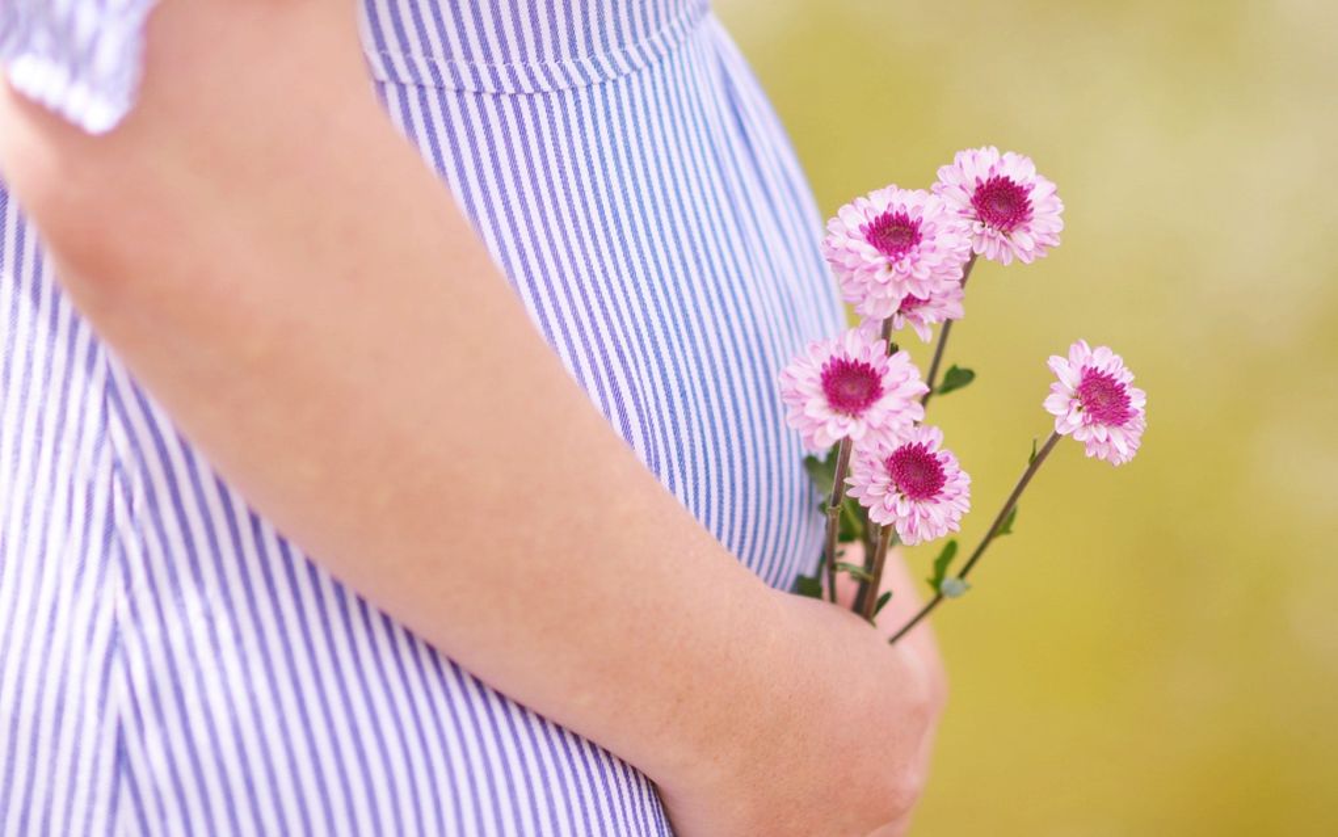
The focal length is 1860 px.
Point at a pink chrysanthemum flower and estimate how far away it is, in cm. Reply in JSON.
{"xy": [893, 248], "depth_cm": 57.6}
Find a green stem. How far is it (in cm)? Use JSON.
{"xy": [989, 534], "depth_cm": 67.0}
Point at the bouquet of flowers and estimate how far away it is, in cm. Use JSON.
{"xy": [892, 392], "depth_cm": 56.7}
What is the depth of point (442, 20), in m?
0.576
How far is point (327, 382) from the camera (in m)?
0.496
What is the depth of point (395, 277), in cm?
50.3
